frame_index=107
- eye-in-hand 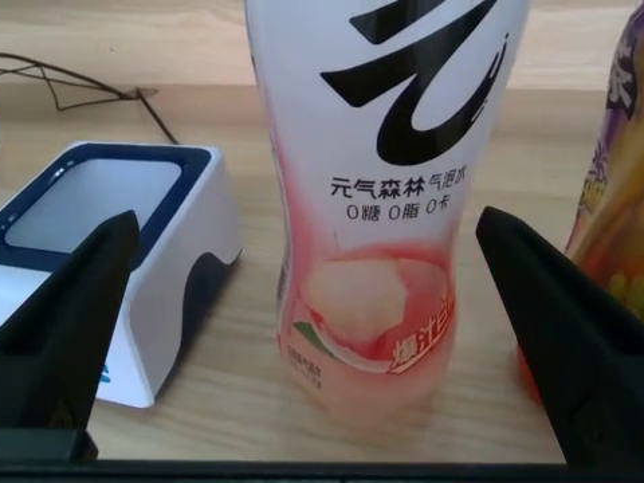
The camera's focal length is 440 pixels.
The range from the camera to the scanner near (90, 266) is 3.5 inches.
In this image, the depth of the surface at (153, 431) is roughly 6.5 inches.
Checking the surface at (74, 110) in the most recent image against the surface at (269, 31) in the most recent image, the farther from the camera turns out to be the surface at (74, 110) in the most recent image.
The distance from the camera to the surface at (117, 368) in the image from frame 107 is 6.1 inches.
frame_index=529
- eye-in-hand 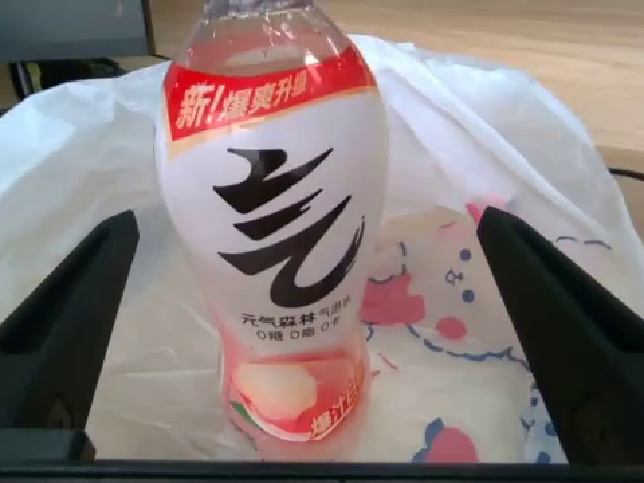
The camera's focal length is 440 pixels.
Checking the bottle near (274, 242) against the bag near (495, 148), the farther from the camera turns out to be the bag.
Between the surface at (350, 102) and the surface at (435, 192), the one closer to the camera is the surface at (350, 102).
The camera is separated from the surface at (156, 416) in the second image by 8.2 inches.
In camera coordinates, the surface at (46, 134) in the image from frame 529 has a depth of 5.1 inches.
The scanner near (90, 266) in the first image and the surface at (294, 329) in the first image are 2.9 inches apart.
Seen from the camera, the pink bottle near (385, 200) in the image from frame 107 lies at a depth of 4.2 inches.
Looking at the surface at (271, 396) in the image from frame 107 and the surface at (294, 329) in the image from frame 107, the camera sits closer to the surface at (294, 329) in the image from frame 107.
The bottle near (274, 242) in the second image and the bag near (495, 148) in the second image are 6.0 inches apart.
